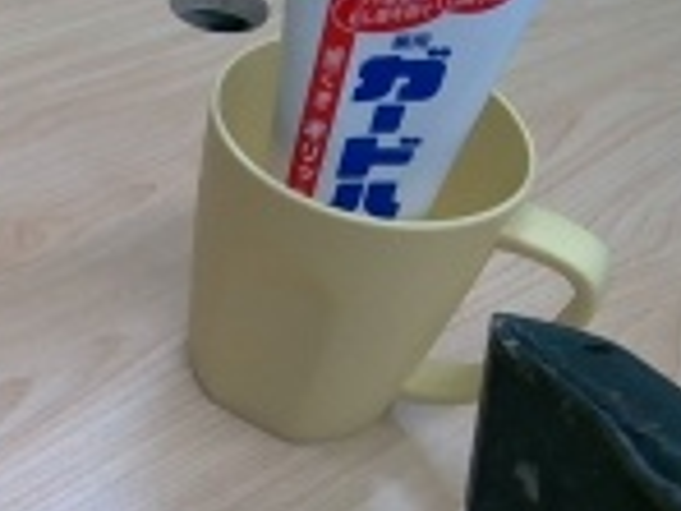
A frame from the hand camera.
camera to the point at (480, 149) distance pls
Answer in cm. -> 30.3
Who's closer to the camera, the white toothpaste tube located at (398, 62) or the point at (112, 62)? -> white toothpaste tube located at (398, 62)
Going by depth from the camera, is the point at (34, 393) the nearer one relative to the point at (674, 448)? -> no
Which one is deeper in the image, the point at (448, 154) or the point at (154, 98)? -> point at (154, 98)
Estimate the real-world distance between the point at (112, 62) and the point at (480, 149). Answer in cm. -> 20.9
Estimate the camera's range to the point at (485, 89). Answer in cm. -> 25.7
